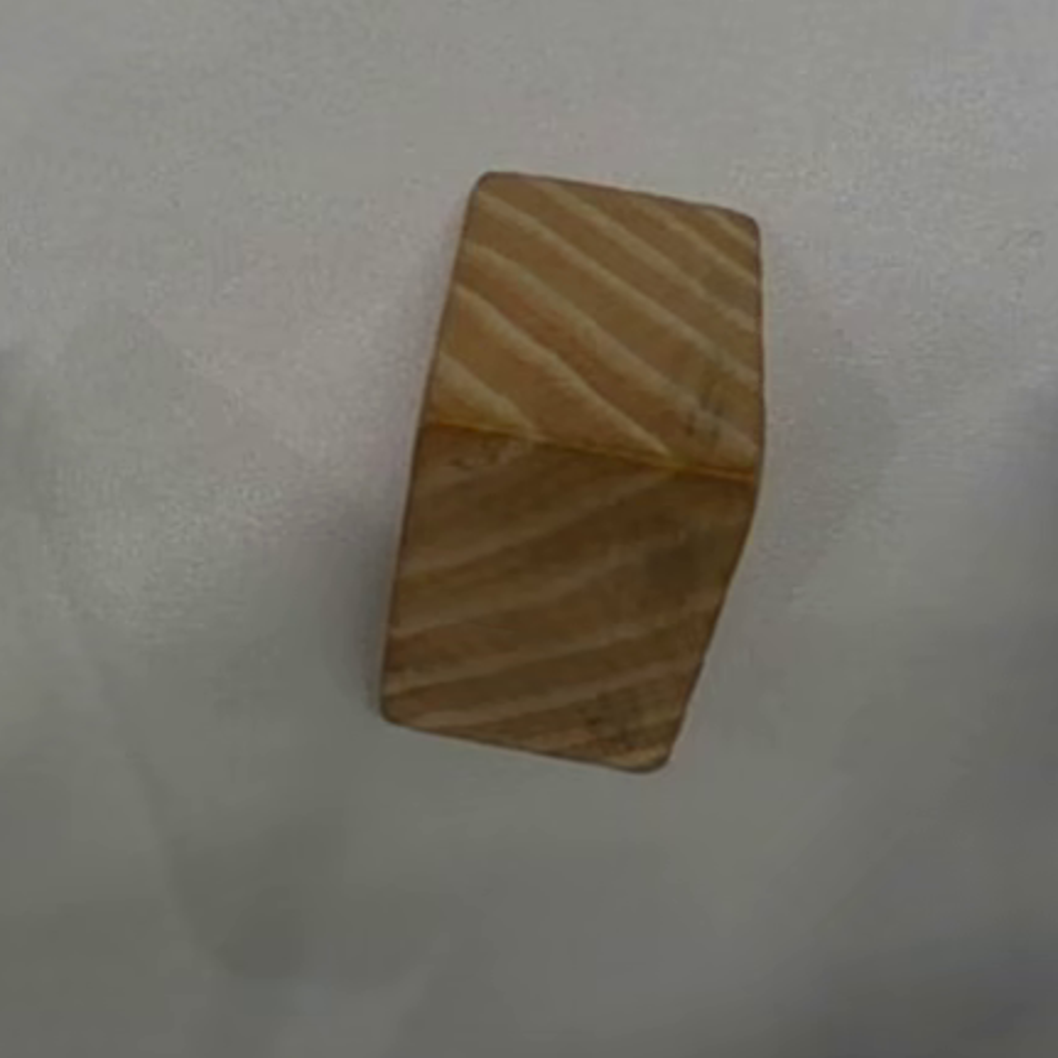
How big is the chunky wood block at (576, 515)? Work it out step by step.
True size: about 4.6 cm
Endpoints: (534, 748), (636, 196)
Size in the image = sqrt((636 - 534)^2 + (748 - 196)^2) = 561 px
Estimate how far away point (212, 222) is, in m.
0.135
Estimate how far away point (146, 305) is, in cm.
13.4
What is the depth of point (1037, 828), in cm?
13.1
